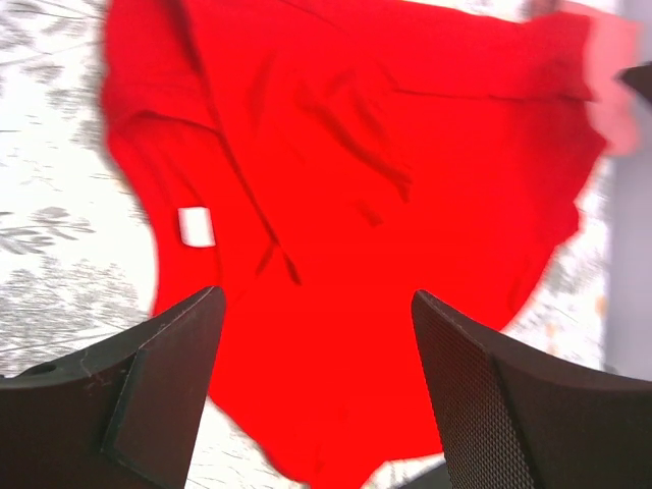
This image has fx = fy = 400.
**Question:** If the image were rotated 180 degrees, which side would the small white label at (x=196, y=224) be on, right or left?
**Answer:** Right.

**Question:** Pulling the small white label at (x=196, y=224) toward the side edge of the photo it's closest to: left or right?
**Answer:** Left.

